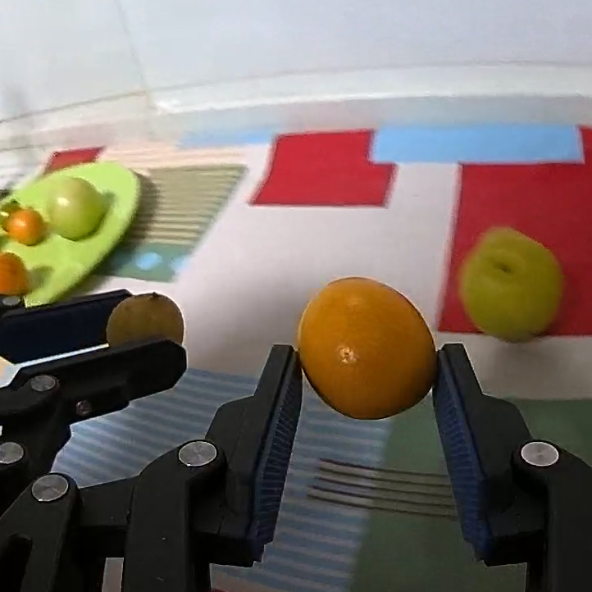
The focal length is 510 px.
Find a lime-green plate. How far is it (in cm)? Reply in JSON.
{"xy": [56, 263], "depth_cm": 34.4}
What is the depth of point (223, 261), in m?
0.326
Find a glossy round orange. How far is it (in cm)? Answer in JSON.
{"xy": [366, 348], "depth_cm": 10.9}
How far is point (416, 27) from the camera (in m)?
0.370
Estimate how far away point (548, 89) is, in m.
0.360
